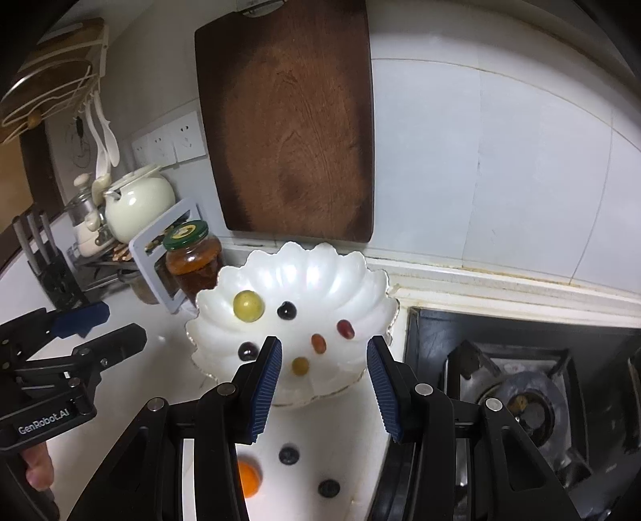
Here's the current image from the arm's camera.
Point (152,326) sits 391 millimetres from the camera.
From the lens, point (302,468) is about 208 millimetres away.
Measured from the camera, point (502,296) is 357 millimetres away.
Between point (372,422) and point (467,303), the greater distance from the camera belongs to point (467,303).
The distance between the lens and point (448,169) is 287 millimetres.
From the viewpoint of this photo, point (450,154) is 272 millimetres away.
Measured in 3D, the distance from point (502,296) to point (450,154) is 264 millimetres.
